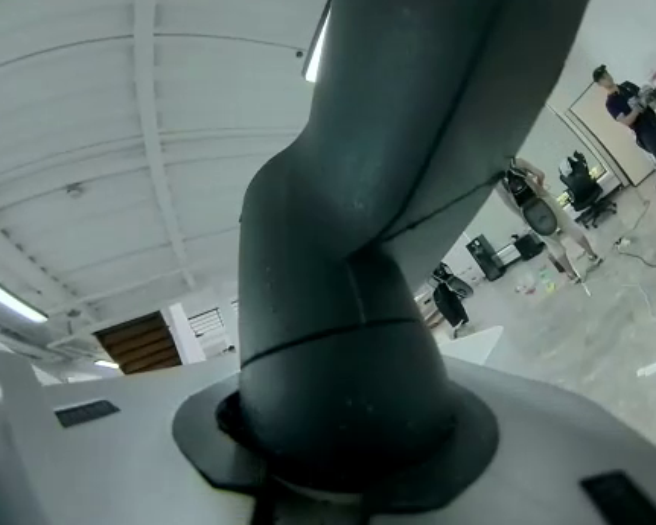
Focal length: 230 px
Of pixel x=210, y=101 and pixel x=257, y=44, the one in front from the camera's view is pixel x=257, y=44.
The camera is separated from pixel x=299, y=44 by 4.0 feet.
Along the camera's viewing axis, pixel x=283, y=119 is 5.7 feet out.
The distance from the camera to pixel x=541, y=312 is 7.6 feet.
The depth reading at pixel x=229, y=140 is 5.6 feet.
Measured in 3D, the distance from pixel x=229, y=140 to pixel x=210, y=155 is 0.7 feet.
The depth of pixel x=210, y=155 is 5.7 feet.
